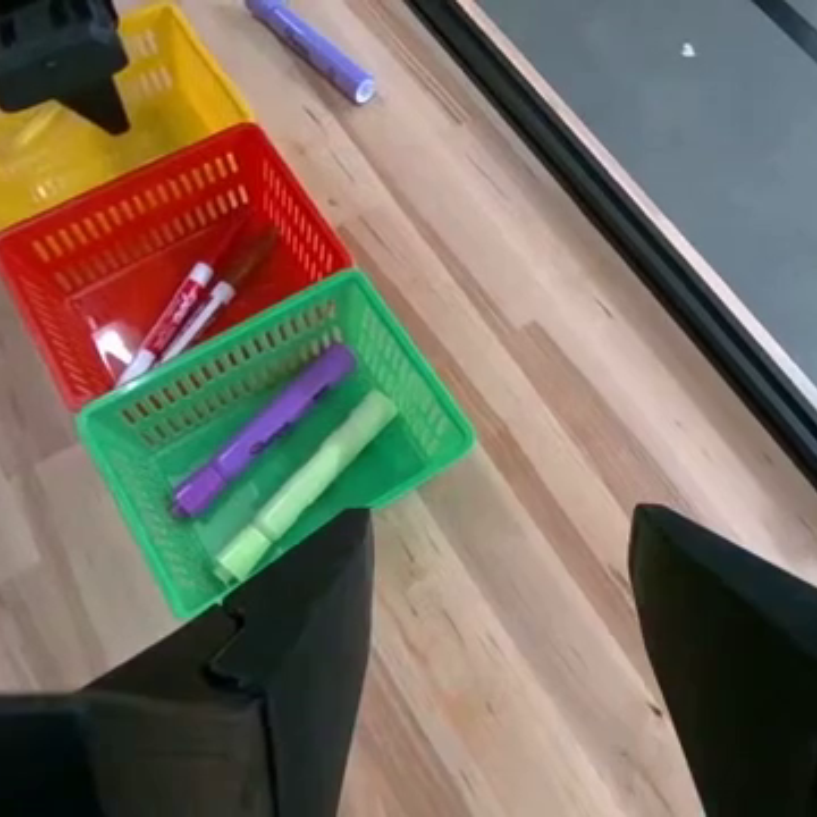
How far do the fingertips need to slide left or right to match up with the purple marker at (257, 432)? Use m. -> Measured left/right from the fingertips, the purple marker at (257, 432) sits 0.103 m to the left.
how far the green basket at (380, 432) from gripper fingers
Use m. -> The Euclidean distance from the gripper fingertips to the green basket at (380, 432) is 0.286 m.
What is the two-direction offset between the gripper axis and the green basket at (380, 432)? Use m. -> In the end effector's frame, pointing the fingers straight at the green basket at (380, 432) calls for a shift of 0.042 m to the left and 0.094 m down.
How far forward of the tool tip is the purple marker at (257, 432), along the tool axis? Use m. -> Looking down the gripper's axis, the fingertips are behind the purple marker at (257, 432) by 0.250 m.
